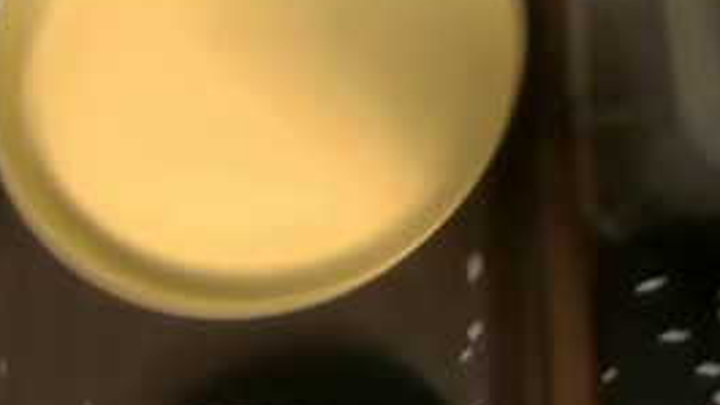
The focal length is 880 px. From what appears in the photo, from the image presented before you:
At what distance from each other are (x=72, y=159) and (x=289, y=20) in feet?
0.307

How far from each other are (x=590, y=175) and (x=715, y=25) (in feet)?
0.315

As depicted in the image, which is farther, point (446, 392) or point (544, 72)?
point (544, 72)

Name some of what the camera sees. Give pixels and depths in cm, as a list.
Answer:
- black tray (672, 332): 29.1 cm

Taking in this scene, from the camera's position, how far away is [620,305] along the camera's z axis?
294 millimetres

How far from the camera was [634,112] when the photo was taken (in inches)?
12.08

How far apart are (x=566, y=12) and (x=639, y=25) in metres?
0.023

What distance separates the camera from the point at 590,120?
1.009 ft

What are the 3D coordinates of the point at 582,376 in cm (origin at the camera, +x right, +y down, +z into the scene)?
(6.7, 5.4, 28.9)

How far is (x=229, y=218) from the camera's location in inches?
11.98

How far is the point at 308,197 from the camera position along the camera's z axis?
30.4cm

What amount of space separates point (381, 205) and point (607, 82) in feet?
0.274

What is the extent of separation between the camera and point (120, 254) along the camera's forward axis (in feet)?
0.985

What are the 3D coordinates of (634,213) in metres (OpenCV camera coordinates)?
(0.085, 0.004, 0.300)

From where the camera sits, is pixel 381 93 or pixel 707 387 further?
pixel 381 93

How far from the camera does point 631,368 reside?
0.949 feet

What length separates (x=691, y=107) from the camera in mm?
210
